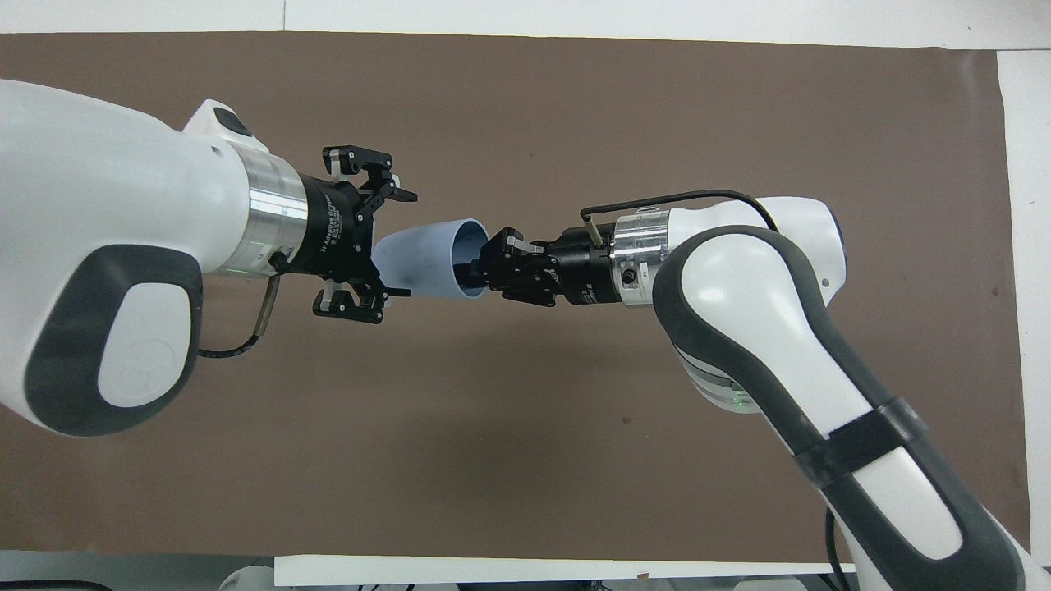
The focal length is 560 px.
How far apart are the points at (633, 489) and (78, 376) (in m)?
0.716
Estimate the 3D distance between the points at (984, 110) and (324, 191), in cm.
101.1
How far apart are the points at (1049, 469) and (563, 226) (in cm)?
81.0
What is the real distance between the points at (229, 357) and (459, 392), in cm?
34.6
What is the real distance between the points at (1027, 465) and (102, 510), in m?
1.363
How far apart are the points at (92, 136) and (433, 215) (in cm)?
60.6
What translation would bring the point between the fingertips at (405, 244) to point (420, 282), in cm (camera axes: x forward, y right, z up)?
-0.2, 1.6, -3.8
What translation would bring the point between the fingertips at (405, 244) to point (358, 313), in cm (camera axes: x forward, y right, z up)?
-7.2, -2.4, -6.5
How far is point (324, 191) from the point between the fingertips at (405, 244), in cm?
14.4
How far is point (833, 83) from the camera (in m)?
0.881
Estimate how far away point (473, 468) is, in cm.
83.2
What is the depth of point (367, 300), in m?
0.500
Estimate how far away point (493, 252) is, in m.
0.533
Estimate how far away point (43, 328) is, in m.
0.265
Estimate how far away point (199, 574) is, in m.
1.567
